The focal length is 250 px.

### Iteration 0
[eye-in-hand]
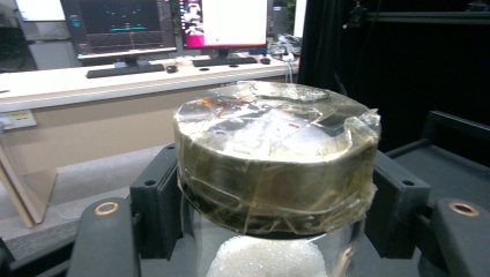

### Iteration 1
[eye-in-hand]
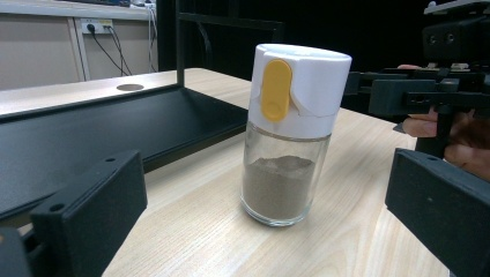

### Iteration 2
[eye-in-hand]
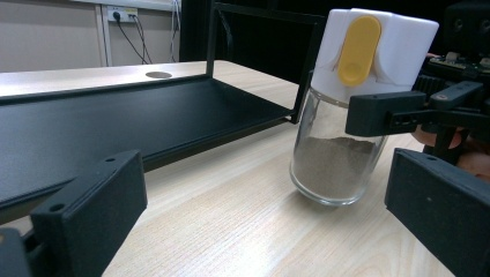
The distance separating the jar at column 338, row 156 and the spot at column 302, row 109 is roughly 7.9 in.
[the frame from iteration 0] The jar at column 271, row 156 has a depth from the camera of 2.1 in.
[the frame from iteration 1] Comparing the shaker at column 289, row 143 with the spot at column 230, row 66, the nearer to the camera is the shaker at column 289, row 143.
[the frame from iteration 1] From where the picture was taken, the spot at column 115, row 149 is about 10.5 in away.
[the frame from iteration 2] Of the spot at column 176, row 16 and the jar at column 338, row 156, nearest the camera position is the jar at column 338, row 156.
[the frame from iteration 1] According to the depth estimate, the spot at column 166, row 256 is 6.7 in from the camera.
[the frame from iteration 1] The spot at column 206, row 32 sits 56.0 in from the camera.
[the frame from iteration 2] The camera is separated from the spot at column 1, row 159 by 8.1 in.
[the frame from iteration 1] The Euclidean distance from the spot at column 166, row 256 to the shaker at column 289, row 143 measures 4.4 in.
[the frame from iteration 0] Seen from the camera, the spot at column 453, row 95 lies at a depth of 35.8 in.
